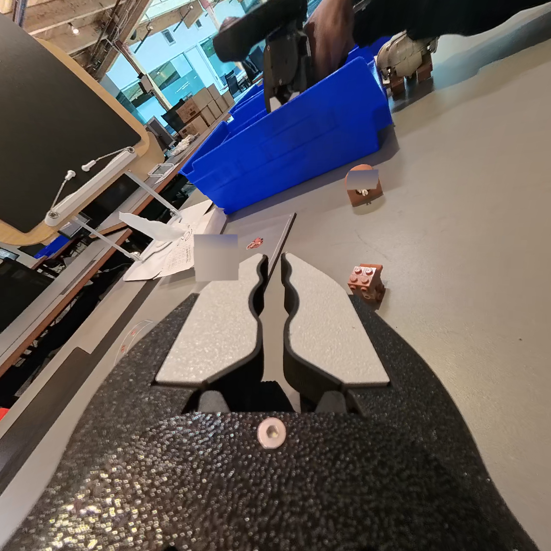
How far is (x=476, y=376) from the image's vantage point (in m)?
0.118

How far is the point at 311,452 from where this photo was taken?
0.046 meters

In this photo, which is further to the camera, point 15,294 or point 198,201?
point 15,294

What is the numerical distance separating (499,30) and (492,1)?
0.433 ft

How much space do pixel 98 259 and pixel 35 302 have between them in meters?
0.686

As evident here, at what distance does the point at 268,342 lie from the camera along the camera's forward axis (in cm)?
19.9

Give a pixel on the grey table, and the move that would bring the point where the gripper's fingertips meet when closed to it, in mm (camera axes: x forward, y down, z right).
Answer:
(447, 268), offset (17, 6, 120)

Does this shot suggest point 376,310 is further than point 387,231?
No

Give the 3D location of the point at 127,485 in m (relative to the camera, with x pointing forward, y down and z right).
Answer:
(0.042, 0.038, -0.027)

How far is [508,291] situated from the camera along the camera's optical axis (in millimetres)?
133

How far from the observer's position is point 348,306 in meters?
0.088

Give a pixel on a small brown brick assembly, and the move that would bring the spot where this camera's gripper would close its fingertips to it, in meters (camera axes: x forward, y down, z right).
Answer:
(366, 281), offset (0.015, 0.015, 0.063)

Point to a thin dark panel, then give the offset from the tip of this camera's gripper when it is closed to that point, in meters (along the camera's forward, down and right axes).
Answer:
(268, 235), offset (0.161, -0.042, -0.008)

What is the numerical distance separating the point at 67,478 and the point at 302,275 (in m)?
0.091

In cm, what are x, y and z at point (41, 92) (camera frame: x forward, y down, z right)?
(40.7, -32.1, -41.1)

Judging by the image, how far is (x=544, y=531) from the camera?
8.3 cm

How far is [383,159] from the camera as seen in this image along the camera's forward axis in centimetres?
27.9

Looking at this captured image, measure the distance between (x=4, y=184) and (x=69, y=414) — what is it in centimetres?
37.4

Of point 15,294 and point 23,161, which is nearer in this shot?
point 23,161

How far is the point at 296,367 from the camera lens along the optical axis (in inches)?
2.72
